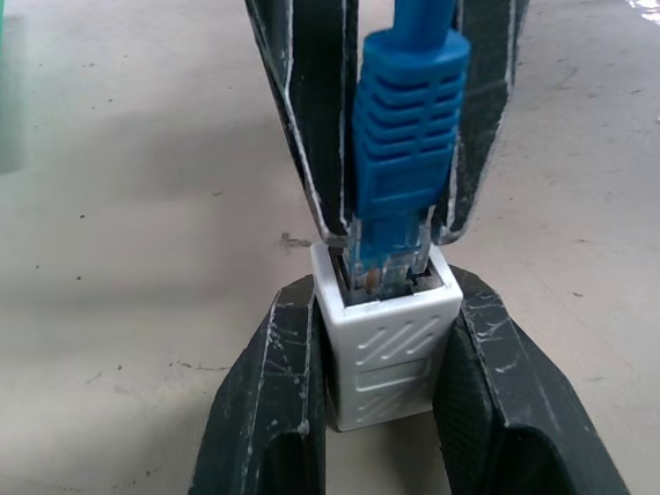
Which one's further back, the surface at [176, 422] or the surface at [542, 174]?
surface at [542, 174]

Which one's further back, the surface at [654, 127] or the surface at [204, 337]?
surface at [654, 127]

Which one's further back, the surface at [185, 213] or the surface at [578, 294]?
surface at [185, 213]

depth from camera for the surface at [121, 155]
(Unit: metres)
0.141

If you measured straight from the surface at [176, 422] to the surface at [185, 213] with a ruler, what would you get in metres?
0.056

